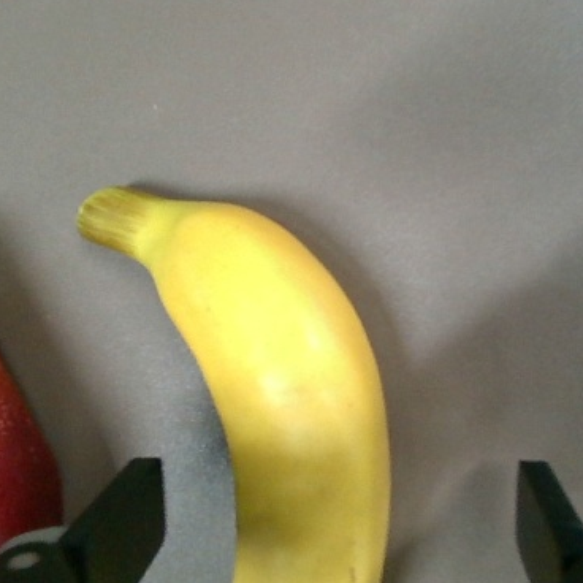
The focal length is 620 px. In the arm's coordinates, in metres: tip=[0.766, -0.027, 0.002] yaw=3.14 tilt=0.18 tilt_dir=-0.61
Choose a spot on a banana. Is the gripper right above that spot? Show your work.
Banana: pixel (270, 327)
Where the gripper would land: (340, 495)
Offset right in the picture ≈ -0.009 m
Offset up in the picture ≈ 0.048 m
Picture right, in the arm's axes = (cos(yaw), sin(yaw)) = (cos(3.14), sin(3.14)) = (-1.000, 0.002)
Picture up, in the arm's axes = (-sin(yaw), cos(yaw)) = (-0.002, -1.000)
Move = offset right × picture right + offset up × picture up = -0.009 × (-1.000, 0.002) + 0.048 × (-0.002, -1.000) = (0.009, -0.048) m
New position = tip + move = (0.766, -0.027) + (0.009, -0.048) = (0.775, -0.075) m
Length of the move = √(0.009² + (-0.048)²) = 0.049 m
Lined up (within 0.02 m)? 0.049 ≥ 0.02, so no
